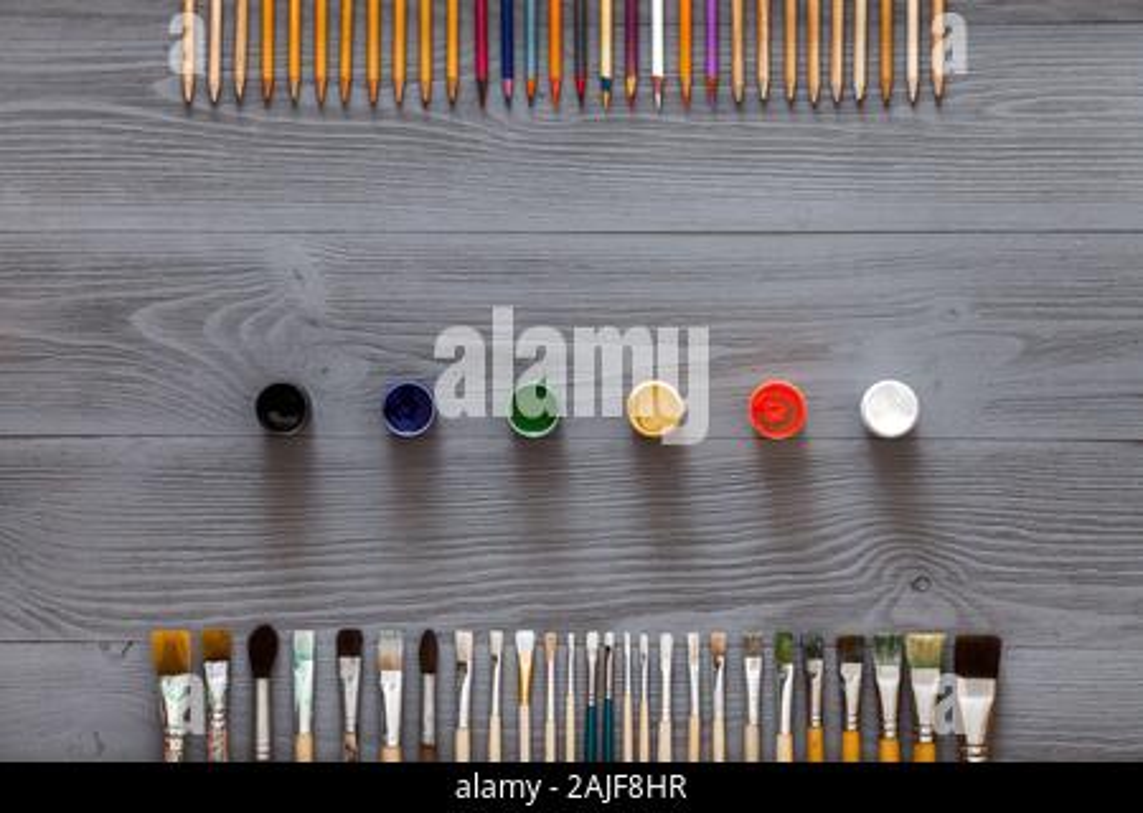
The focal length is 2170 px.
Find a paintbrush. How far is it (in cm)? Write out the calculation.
Pixel: (262, 689)
Endpoints: (262, 626), (262, 760)
Span in pixels = 760 - 626 = 134 px
Real span ≈ 8.0 cm
Distance = focal length · real span / span in pixels = 2170 · 8.0 / 134 = 129.6 cm
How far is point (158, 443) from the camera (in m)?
1.302
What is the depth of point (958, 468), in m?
1.296
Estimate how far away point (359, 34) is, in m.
1.312
